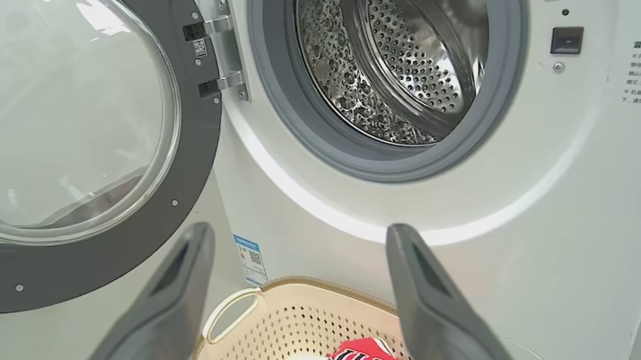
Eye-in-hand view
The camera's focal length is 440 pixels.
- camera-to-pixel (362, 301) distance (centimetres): 60.9
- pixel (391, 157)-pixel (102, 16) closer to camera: pixel (102, 16)
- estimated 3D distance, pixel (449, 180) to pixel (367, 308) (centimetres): 21.8
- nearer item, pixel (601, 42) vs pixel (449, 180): pixel (601, 42)
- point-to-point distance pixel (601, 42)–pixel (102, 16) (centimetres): 46.6
